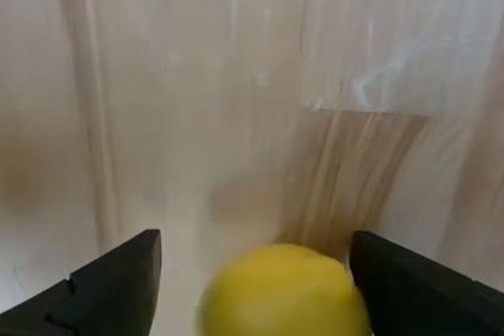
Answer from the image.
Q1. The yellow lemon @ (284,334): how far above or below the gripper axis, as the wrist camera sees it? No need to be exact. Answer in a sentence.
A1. It's 1 cm down.

